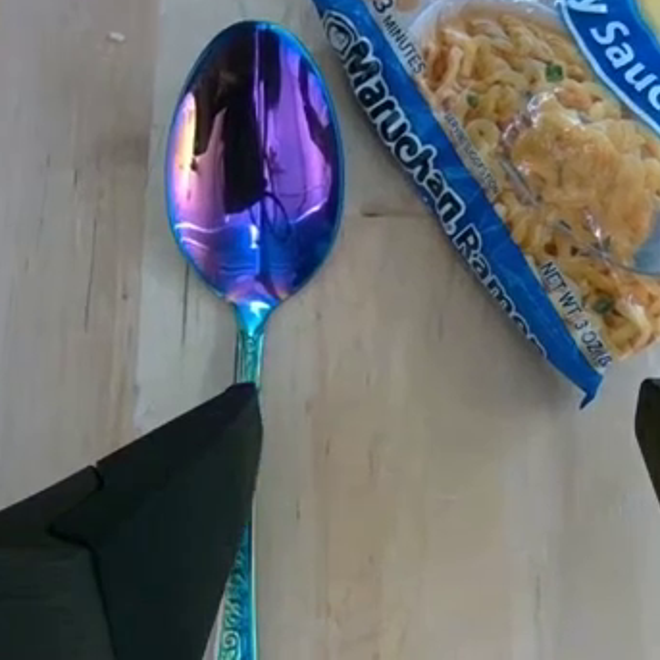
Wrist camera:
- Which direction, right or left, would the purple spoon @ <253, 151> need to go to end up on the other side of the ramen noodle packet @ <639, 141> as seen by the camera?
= right
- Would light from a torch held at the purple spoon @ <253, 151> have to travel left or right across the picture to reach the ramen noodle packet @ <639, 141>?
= right
